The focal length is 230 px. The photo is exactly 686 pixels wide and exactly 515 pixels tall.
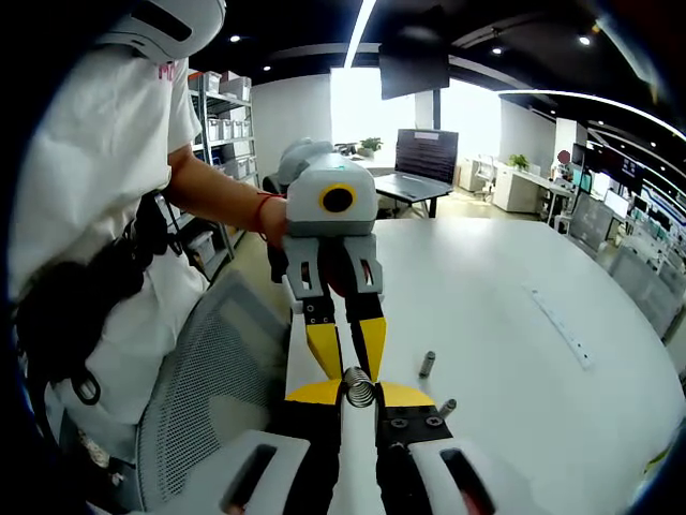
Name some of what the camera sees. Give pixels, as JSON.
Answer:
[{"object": "mesh chair", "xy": [204, 377]}]

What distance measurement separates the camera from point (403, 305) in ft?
1.48

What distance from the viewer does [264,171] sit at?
11.838ft

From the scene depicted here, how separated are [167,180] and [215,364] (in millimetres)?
258

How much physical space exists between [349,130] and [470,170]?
2346mm

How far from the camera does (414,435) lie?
0.06 m

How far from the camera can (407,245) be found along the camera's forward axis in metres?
0.66

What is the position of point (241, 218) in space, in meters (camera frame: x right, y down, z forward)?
(-0.146, -0.071, 0.266)

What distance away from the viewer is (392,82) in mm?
763

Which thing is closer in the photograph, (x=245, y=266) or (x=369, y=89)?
(x=245, y=266)

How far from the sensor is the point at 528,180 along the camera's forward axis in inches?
105.04

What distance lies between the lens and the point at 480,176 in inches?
135.97

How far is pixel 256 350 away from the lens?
0.33 m

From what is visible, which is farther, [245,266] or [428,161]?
[245,266]

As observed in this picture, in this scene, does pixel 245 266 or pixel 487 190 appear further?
pixel 487 190

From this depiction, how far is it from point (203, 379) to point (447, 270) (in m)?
0.56

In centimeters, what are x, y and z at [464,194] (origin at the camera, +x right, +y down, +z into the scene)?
(213.0, -149.9, 381.1)

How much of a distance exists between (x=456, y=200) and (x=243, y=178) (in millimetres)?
3342
